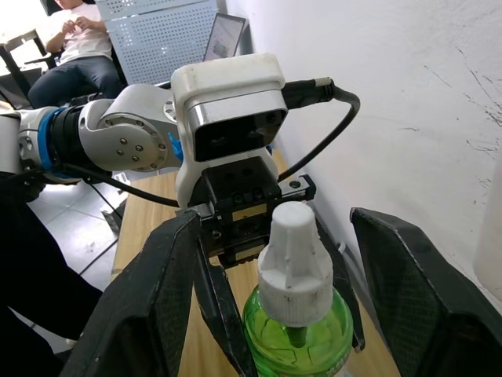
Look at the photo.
Please estimate the real-world length of the white cap at (295, 265), taking its longest visible dimension. Measure in inches.
Approx. 1.6 inches.
How about the white cap at (295, 265), does it exceed 0.48 inches across?
Yes.
I want to know how far the white cap at (295, 265) is from the camera. Measure in inches.
Approx. 3.7 inches.
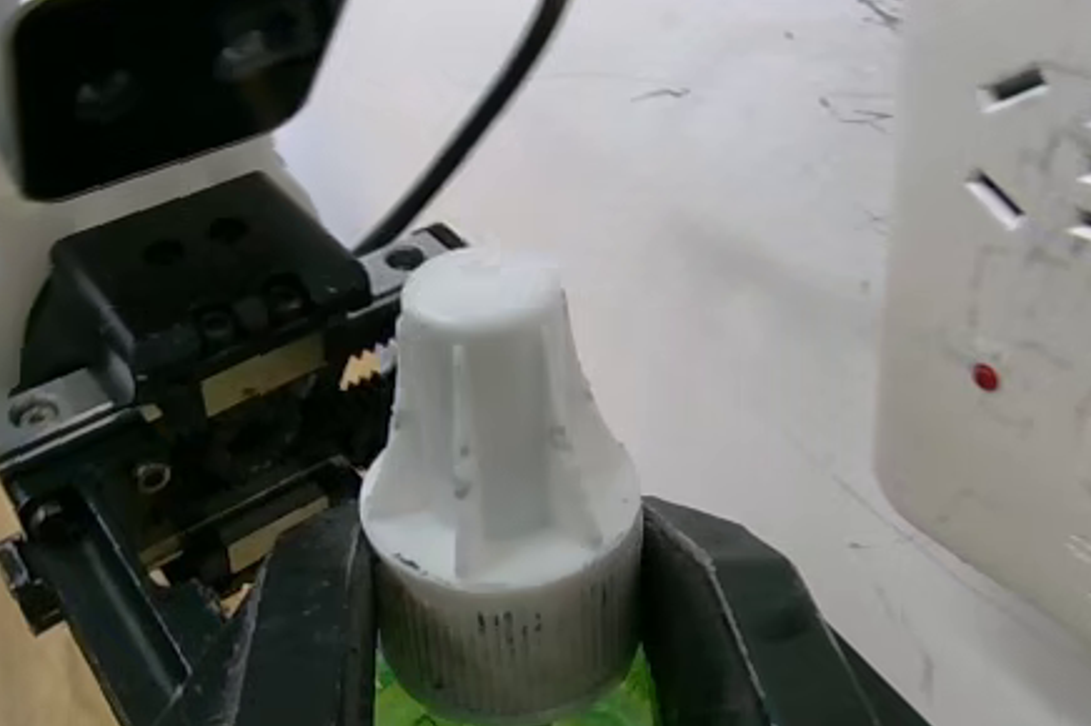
I want to know how far the white cap at (501, 504) is from the camera. Measure in inches.
Approx. 3.3 inches.
